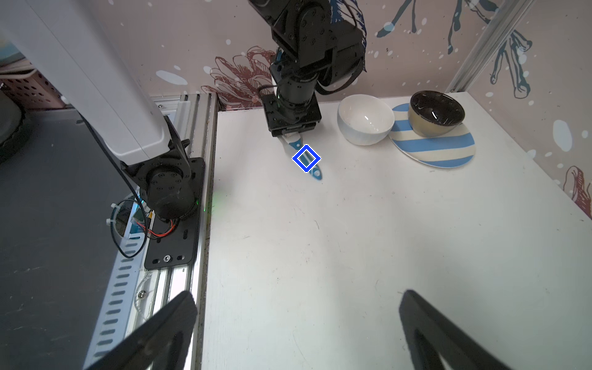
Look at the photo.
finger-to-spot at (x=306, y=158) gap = 35.8 cm.
